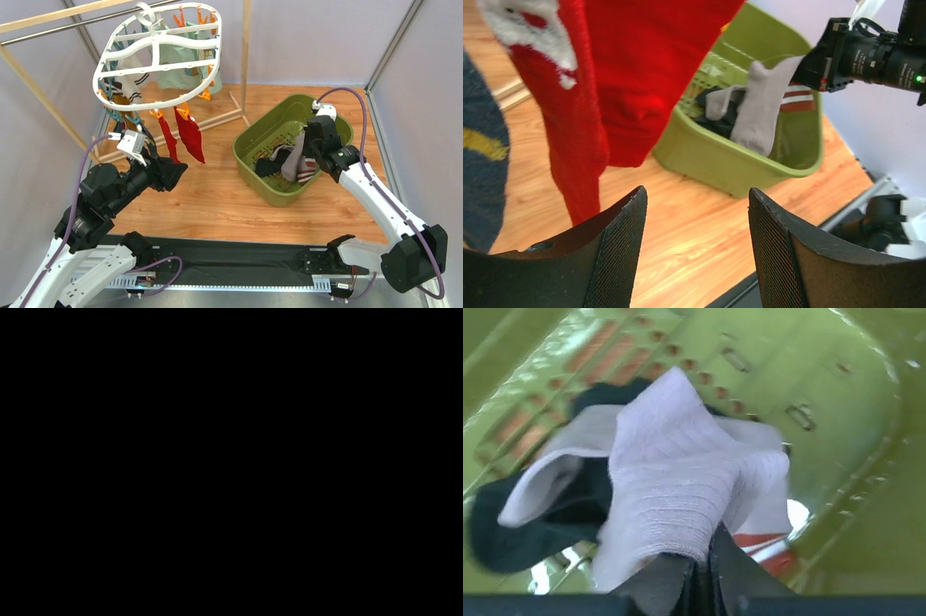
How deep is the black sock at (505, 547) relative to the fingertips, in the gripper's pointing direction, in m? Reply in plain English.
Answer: Close to 0.059 m.
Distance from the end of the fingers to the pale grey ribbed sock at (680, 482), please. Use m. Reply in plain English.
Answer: That's about 0.025 m.
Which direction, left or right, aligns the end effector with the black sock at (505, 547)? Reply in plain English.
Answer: Confirmed: left.
